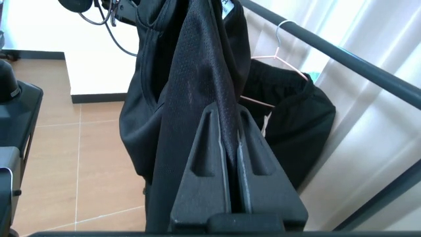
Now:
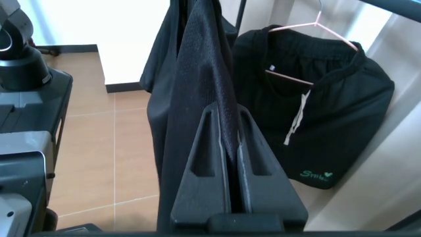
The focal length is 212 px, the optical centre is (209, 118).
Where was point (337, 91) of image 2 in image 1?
[293, 114]
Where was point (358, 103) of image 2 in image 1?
[309, 124]
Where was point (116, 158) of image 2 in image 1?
[80, 173]
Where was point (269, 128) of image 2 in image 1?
hidden
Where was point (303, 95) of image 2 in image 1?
[265, 117]
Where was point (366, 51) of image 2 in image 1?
[314, 82]
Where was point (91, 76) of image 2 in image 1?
[55, 84]
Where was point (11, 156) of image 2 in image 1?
out of view
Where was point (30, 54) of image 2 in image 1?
[1, 68]
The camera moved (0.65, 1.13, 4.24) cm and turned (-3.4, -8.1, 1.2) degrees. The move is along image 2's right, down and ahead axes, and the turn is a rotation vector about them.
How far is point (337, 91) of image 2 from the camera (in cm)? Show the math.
In image 1: (293, 114)
Lens distortion: small
With the camera's turn undone = (293, 114) rotated by (3.4, 8.1, -1.2) degrees = (330, 98)
Parallax in x = 330 − 337 = -7 px, too small to triangulate
Estimated depth ≈ 48.8 cm
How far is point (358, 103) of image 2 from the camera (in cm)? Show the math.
In image 1: (309, 124)
Lens distortion: small
With the camera's turn undone = (309, 124) rotated by (3.4, 8.1, -1.2) degrees = (349, 109)
Parallax in x = 349 − 358 = -9 px, too small to triangulate
Estimated depth ≈ 48.4 cm
